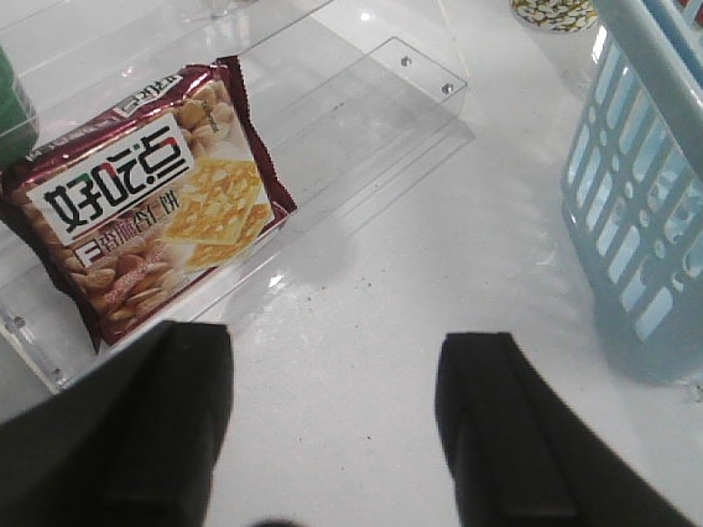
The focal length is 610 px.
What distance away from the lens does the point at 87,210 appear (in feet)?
0.987

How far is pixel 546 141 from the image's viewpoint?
47.2 cm

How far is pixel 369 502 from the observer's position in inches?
13.08

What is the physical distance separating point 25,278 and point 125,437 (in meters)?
0.363

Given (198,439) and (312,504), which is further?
(312,504)

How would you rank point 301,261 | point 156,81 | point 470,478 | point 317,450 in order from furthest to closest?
point 301,261 > point 317,450 > point 156,81 > point 470,478

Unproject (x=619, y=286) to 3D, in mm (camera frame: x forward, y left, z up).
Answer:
(366, -159, -13)

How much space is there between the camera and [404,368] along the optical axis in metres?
0.372

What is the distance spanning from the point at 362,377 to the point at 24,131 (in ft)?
0.741

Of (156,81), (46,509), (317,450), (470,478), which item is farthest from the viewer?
(317,450)

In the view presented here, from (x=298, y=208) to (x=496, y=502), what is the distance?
0.369 meters

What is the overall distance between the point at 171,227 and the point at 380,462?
17.5cm

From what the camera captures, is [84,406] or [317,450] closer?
[84,406]

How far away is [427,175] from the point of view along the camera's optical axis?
0.453 meters

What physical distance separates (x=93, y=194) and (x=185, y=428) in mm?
244

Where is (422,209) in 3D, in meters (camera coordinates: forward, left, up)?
(0.436, -0.051, 0.039)

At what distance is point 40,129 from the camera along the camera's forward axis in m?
0.300

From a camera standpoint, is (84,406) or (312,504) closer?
(84,406)

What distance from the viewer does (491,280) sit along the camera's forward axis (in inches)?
15.99

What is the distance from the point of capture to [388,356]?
14.78 inches

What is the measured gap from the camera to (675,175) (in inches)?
11.18

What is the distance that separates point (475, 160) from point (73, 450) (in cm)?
42.1

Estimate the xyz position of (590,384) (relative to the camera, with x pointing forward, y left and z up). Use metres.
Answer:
(0.371, -0.142, -0.071)
